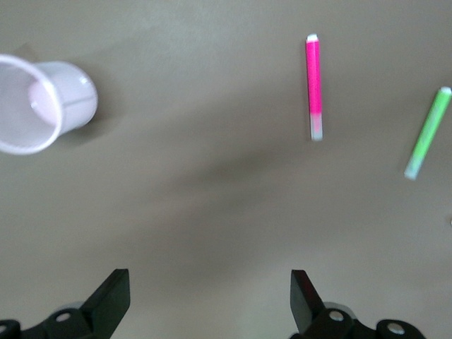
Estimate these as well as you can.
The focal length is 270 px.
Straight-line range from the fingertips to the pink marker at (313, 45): 29cm.
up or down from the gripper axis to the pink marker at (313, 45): Up.
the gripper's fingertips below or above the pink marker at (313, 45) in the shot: Below.
